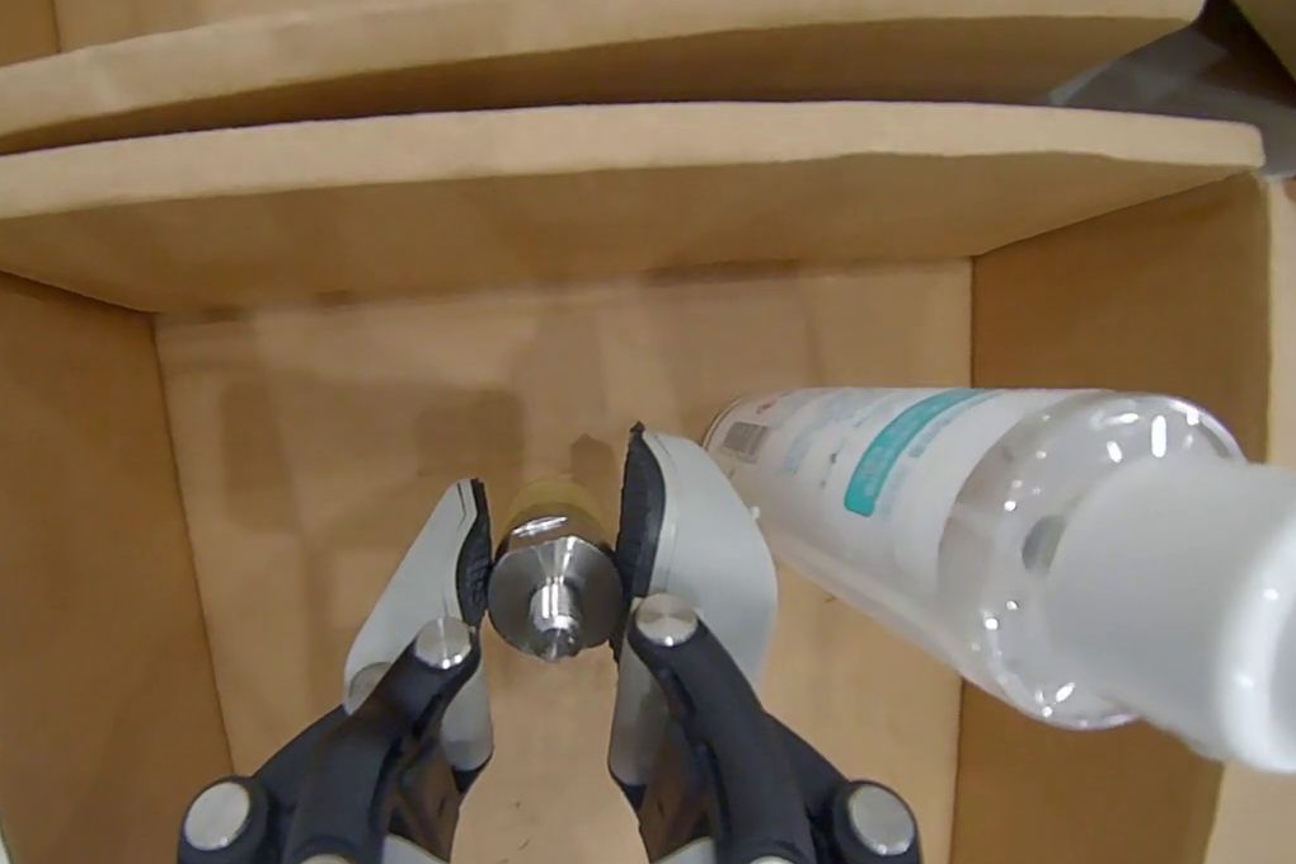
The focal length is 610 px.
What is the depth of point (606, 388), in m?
0.15
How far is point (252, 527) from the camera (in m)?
0.15
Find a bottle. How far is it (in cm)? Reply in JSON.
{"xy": [1092, 553], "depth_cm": 5.6}
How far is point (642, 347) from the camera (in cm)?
14.9
